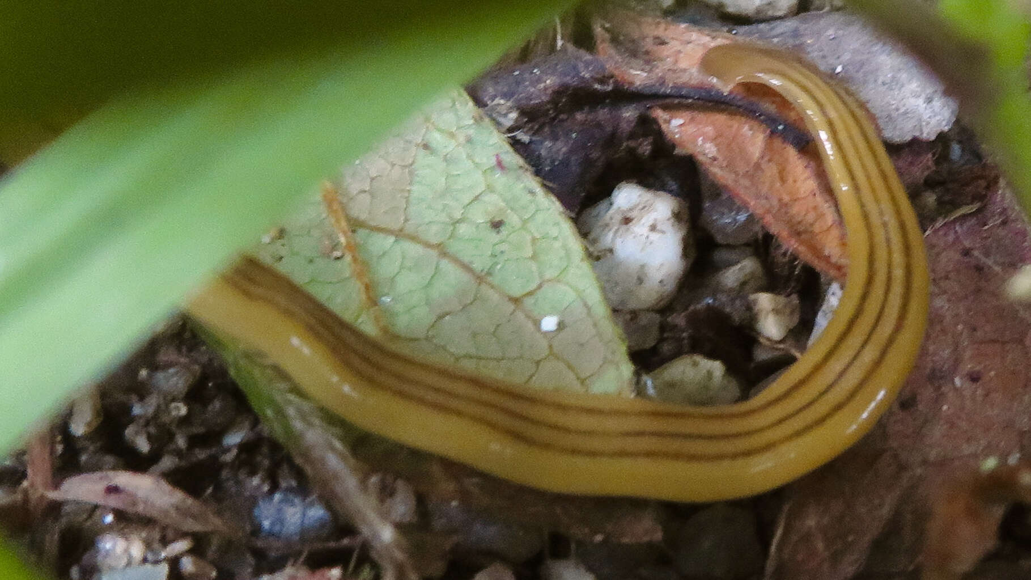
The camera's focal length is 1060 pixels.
Q: What's the distance between the pale green leaf at (458,259) and the white pebble at (638,246)?
A: 1.6 cm
Q: Distance of the brown dried leaf at (733,138) from camera < 20 cm?
a. No
b. Yes
A: b
Q: Which lies at a shorter distance from the camera: the point at (194,128) or the pale green leaf at (458,259)?
a. the point at (194,128)
b. the pale green leaf at (458,259)
A: a
Q: Is it the point at (15,359) or the white pebble at (638,246) that's farther from the camera?
a. the point at (15,359)
b. the white pebble at (638,246)
A: b
Q: Could you estimate how much farther the point at (418,441) is from the camera than the point at (109,211)?
A: 2.7 cm
